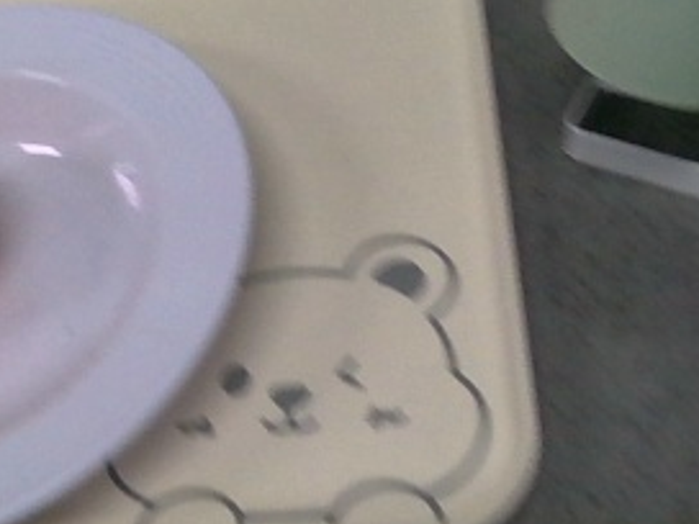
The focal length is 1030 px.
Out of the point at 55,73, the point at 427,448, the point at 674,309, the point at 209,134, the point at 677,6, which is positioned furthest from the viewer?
the point at 55,73

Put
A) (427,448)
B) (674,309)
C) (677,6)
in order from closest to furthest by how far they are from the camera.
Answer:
1. (677,6)
2. (427,448)
3. (674,309)

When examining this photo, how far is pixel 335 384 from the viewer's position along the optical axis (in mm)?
313

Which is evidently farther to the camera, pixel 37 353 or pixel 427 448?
pixel 37 353

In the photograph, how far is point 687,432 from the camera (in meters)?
0.30

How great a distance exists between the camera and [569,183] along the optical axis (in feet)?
1.16

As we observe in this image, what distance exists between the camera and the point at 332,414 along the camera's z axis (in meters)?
0.31

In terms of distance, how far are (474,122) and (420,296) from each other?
0.251 feet

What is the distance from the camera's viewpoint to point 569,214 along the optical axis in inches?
13.64

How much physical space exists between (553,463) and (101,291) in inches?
6.18

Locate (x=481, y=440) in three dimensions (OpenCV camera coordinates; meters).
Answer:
(0.038, 0.051, 0.296)

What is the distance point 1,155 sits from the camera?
0.39 m

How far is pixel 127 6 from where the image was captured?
437 millimetres

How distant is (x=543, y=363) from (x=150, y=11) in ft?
0.76

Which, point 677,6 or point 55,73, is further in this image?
point 55,73

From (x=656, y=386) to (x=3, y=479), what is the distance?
188mm

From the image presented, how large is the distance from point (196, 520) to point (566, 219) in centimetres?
15.6

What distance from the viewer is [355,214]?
352mm

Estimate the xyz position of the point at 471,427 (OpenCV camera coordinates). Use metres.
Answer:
(0.035, 0.048, 0.299)

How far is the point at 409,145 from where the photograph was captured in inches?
14.54

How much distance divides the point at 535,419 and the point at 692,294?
0.07 m

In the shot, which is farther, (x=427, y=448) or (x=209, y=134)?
(x=209, y=134)

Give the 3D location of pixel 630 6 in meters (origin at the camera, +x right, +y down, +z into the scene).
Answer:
(0.075, -0.069, 0.284)
